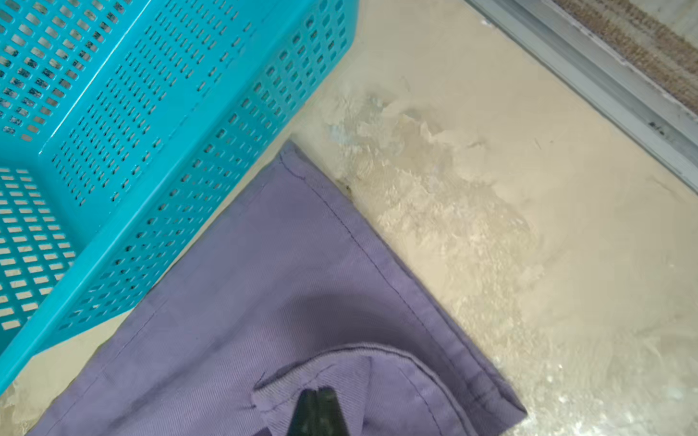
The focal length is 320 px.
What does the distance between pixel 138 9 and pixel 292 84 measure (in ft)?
0.684

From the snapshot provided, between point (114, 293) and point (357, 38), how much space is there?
24.5 cm

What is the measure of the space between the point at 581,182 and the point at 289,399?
21.6 cm

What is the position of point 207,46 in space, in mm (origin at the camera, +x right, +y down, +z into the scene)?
(-125, -139, 275)

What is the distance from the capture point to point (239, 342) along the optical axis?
0.762ft

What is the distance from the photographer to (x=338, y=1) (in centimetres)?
18.5

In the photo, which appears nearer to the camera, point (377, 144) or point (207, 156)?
point (207, 156)

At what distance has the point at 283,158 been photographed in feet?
0.779

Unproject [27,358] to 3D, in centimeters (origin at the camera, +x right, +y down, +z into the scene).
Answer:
(-16.5, 6.7, 14.8)

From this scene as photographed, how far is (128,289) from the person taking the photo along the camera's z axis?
217 mm

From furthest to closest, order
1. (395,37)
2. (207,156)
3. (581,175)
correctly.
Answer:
1. (395,37)
2. (581,175)
3. (207,156)

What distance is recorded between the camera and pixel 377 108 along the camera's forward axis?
240mm

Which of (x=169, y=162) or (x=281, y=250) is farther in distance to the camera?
(x=281, y=250)

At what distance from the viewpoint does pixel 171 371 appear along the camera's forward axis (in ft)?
0.786

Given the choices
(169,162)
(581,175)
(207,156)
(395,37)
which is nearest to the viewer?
(169,162)

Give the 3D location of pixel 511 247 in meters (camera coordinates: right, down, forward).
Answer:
(0.098, 0.017, 0.209)

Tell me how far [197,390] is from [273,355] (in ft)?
0.224

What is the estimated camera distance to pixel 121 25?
0.289m

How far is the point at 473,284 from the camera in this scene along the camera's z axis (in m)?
0.210

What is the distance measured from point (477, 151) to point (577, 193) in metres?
0.060

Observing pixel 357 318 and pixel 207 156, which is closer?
pixel 207 156

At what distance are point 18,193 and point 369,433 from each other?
0.347m

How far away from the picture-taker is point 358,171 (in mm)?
236
